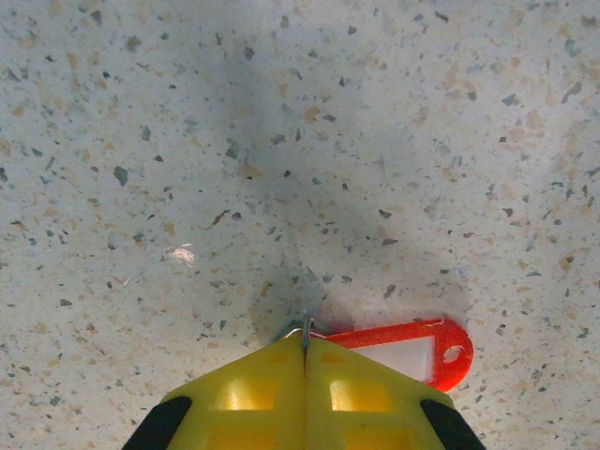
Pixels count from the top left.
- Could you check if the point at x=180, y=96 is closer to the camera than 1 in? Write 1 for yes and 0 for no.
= 0
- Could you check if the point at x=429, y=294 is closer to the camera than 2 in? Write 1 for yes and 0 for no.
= 0
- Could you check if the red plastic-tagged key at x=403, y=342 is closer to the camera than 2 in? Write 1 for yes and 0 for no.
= 0
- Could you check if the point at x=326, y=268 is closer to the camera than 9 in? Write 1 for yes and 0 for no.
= 1
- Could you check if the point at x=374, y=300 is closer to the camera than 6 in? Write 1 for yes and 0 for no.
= 1
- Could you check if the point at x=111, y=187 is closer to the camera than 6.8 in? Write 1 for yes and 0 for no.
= 1
